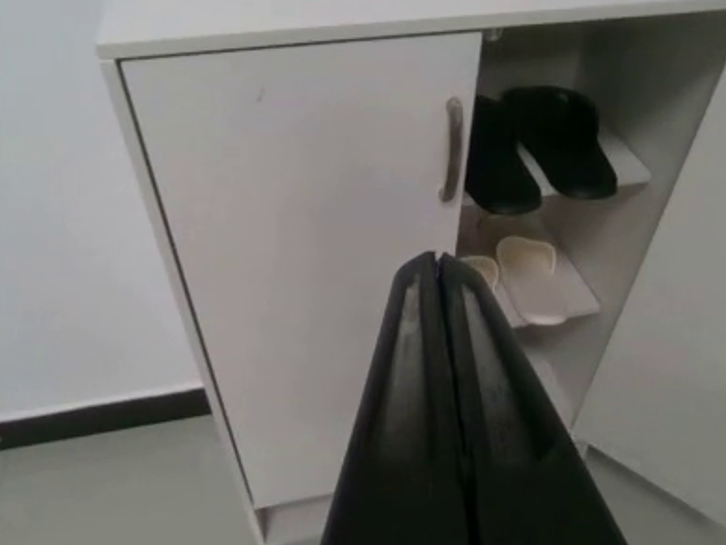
Can you tell me which is farther away, the point at (66,12) or the point at (96,469)?
(A) the point at (96,469)
(B) the point at (66,12)
(A)
How much more distant than the point at (290,150) is the point at (542,282)?
(A) 14.5 inches
(B) 7.0 inches
(A)
Which is farther from the spot the photo was taken from, the point at (473,75) or the point at (43,428)?
(A) the point at (473,75)
(B) the point at (43,428)
(B)
What's the z-distance of the point at (642,348) from the camera?
(A) 28.5 inches
(B) 18.5 inches
(A)
